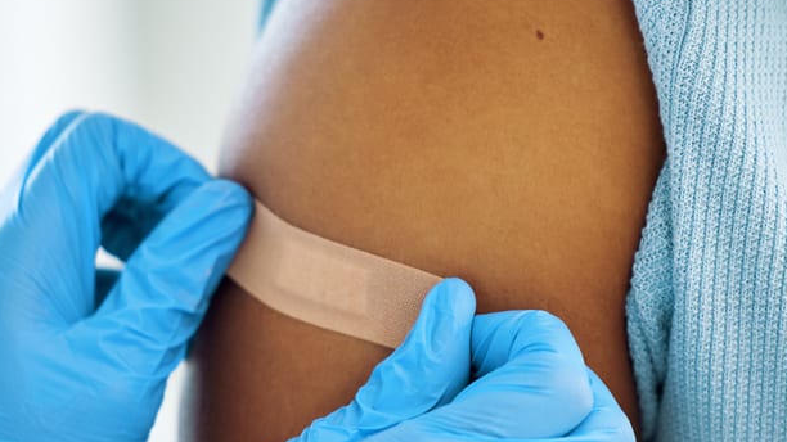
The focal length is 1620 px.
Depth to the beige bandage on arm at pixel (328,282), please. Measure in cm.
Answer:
40.7 cm.
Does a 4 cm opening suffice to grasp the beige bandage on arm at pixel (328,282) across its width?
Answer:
Yes.
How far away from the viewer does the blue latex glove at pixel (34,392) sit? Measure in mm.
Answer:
464 mm.
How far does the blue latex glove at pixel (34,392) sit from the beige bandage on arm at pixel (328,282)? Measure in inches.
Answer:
4.2 in.
